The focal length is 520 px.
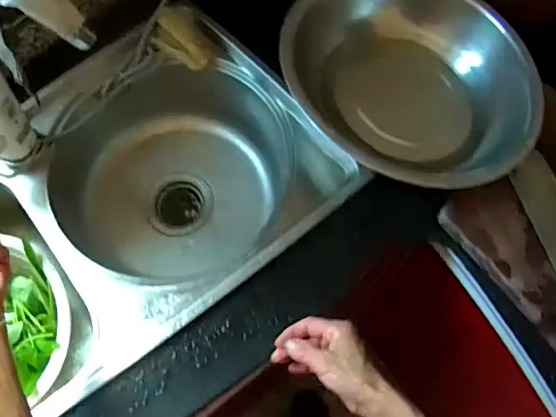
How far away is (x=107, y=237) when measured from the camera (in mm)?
803

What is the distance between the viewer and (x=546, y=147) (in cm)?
64.5

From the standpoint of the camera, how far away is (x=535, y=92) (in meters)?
0.622

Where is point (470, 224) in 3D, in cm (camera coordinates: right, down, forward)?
(24.0, 1.3, 61.8)

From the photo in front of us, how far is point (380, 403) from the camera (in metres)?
0.466

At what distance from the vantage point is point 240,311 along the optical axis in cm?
59.7

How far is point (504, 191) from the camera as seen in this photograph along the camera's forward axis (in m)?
0.623

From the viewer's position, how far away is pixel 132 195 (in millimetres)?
835

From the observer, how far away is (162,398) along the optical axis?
0.553 m

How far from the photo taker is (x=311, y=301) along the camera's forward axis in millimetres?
621
